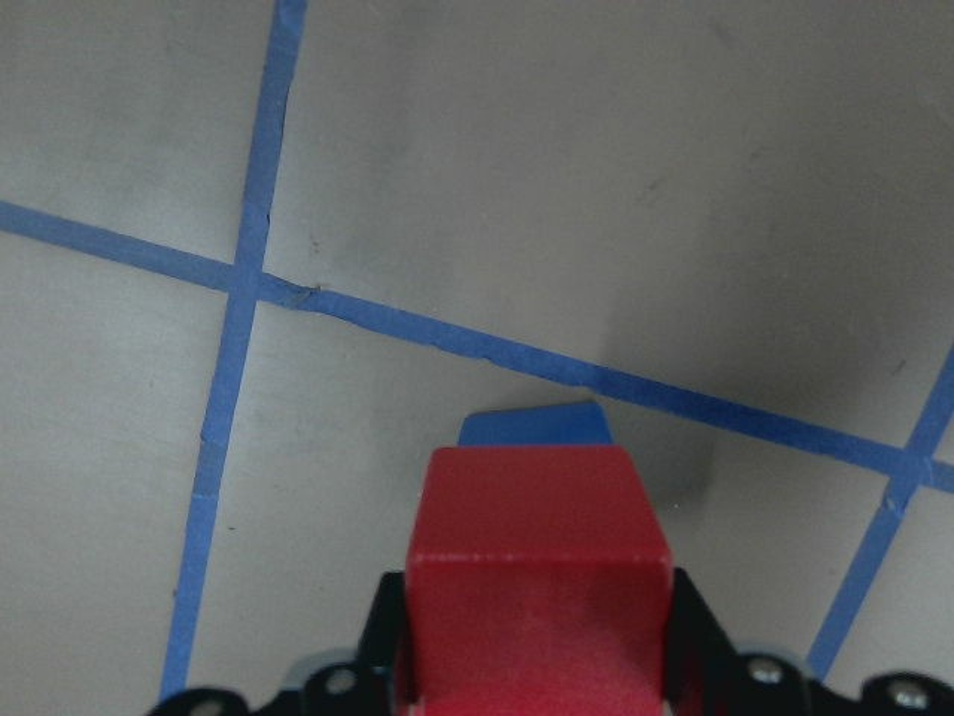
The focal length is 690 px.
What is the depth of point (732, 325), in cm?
22.8
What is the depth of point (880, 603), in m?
0.250
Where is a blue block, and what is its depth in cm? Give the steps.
Position in the image: (532, 430)
Edges: (462, 426), (606, 422)
Size in the image = √((606 - 462)² + (426 - 422)²) = 144 px
Actual size ≈ 4.8 cm
Depth = focal length · actual size / size in the image = 690 · 4.8 / 144 = 23.0 cm
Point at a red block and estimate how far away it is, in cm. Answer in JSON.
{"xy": [535, 573], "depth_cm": 13.1}
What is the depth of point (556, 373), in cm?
23.7
